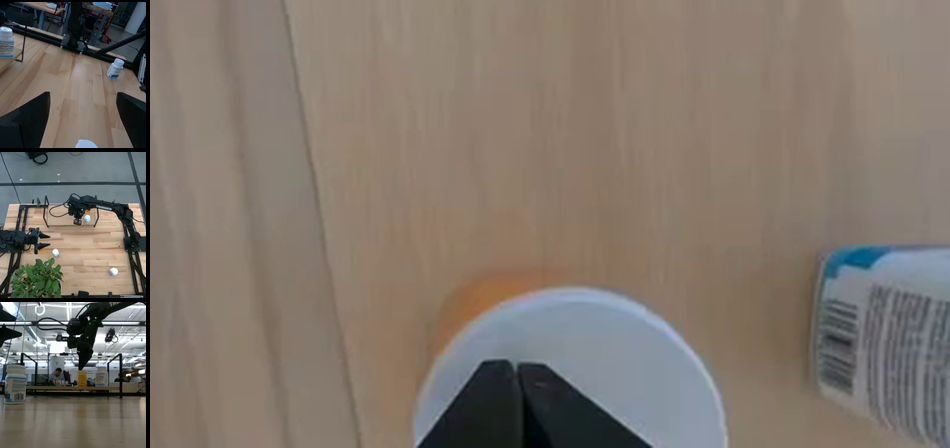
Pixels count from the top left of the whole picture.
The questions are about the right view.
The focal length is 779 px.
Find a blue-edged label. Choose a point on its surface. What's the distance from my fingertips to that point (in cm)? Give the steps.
Where the fingertips would meet: pixel (525, 394), depth ≈ 10.9 cm
Blue-edged label: pixel (910, 356), depth ≈ 13.7 cm
Forward = object depth − fingertip depth = 13.7 − 10.9 = 2.8 cm
Right of the fingertips ≈ 7.2 cm
Down from the fingertips ≈ -0.2 cm
Straight-line distance = √(forward² + right² + down²) = √(2.8² + 7.2² + (-0.2)²) = 7.7 cm
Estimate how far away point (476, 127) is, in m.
0.172
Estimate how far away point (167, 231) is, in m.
0.215
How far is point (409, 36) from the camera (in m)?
0.169
